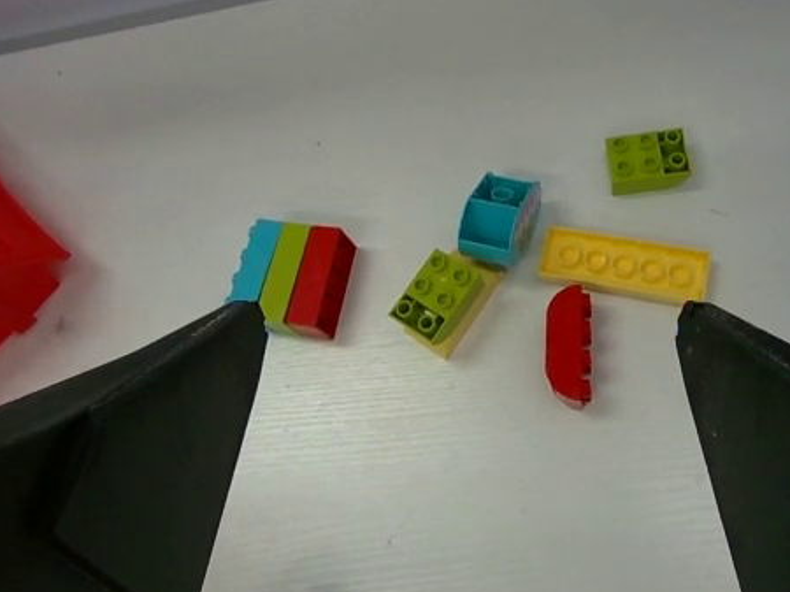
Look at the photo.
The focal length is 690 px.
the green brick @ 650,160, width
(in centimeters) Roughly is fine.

~5 centimeters

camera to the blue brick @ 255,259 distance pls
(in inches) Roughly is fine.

~17 inches

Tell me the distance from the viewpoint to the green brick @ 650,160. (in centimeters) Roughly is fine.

~41 centimeters

